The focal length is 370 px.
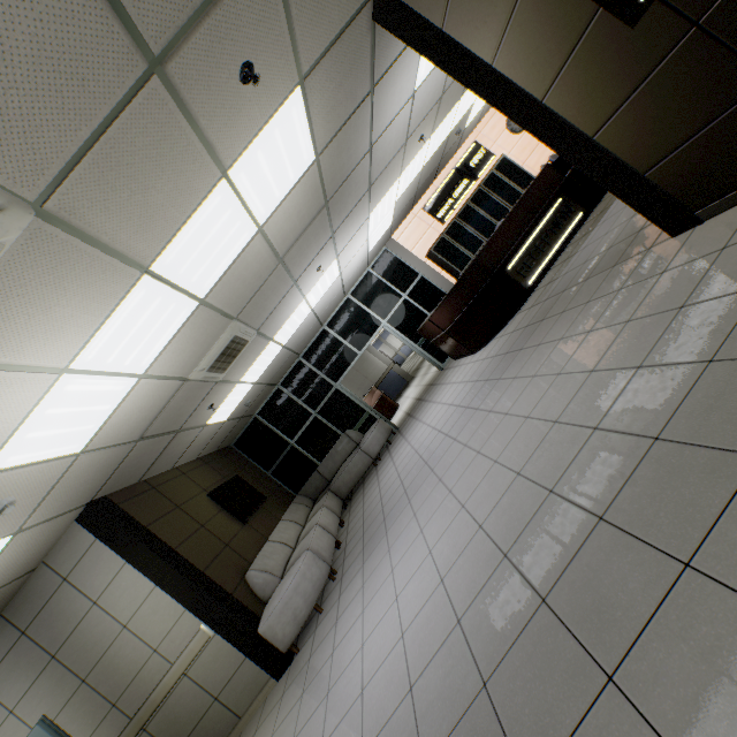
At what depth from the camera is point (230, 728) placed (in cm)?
461

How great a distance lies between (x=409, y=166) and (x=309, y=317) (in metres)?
3.65

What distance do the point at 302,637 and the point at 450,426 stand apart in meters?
3.51

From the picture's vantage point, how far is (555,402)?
10.2 ft

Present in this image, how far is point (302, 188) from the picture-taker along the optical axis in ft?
13.7

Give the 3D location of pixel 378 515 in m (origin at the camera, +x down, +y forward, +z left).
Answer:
(2.28, 5.72, -0.15)

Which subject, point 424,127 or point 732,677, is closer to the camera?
point 732,677

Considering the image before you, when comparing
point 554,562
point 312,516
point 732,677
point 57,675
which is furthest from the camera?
point 312,516

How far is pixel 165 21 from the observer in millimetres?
1881

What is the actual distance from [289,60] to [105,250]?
1948 millimetres

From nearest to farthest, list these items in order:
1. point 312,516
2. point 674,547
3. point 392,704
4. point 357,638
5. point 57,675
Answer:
1. point 674,547
2. point 392,704
3. point 357,638
4. point 57,675
5. point 312,516

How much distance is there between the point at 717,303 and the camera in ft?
7.09

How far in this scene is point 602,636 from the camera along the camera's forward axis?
1.46 meters

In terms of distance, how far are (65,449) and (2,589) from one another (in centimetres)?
233

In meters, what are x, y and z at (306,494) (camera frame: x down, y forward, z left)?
(3.24, 9.48, 1.58)

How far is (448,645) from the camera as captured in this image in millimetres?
2242

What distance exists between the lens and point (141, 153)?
2.24 meters

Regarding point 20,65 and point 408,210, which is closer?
point 20,65

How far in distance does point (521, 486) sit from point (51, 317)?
3.45 metres

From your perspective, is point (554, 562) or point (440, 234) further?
point (440, 234)

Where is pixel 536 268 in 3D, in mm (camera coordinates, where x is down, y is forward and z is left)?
(-1775, 6566, -2986)

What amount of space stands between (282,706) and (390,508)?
2461 millimetres

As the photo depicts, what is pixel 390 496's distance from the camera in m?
5.79
